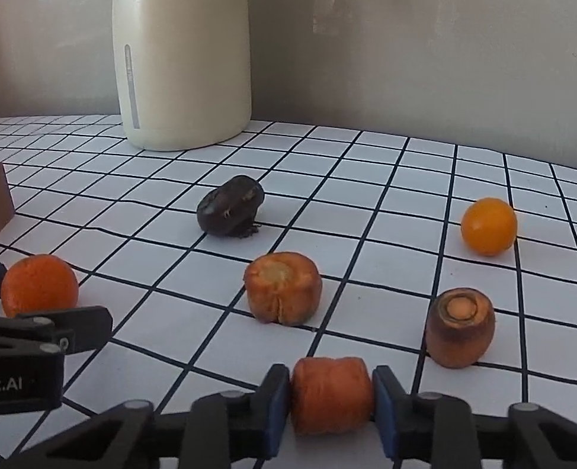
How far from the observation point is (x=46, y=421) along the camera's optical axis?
15.3cm

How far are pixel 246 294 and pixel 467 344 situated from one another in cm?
11.1

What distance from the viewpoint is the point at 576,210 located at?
290mm

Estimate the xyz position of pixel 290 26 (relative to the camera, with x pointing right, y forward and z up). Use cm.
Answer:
(-0.2, 43.5, 22.2)

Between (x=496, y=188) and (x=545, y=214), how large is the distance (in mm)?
47

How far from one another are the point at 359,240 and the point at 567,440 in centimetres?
19.8

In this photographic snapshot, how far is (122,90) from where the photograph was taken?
381 millimetres

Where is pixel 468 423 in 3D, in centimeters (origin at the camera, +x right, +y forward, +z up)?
(3.5, 7.6, -3.7)

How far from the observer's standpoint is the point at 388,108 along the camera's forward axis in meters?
0.439

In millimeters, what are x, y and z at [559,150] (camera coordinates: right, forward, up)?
(272, 385, 93)

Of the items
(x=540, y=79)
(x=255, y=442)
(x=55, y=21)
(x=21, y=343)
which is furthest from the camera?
(x=55, y=21)

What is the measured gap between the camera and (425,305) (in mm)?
208

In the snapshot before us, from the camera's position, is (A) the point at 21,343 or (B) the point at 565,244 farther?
(B) the point at 565,244

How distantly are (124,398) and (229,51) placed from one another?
1.011 ft

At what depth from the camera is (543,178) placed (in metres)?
0.338

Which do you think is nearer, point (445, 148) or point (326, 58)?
point (445, 148)

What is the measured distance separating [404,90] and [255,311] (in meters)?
0.317

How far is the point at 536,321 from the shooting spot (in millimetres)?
193

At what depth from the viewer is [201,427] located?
0.079 metres

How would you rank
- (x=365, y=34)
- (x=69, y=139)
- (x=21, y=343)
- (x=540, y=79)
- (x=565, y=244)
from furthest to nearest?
(x=69, y=139), (x=365, y=34), (x=540, y=79), (x=565, y=244), (x=21, y=343)

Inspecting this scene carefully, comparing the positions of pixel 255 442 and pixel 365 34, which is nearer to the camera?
pixel 255 442

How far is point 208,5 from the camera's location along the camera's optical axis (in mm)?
339

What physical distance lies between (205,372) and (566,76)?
0.408 m
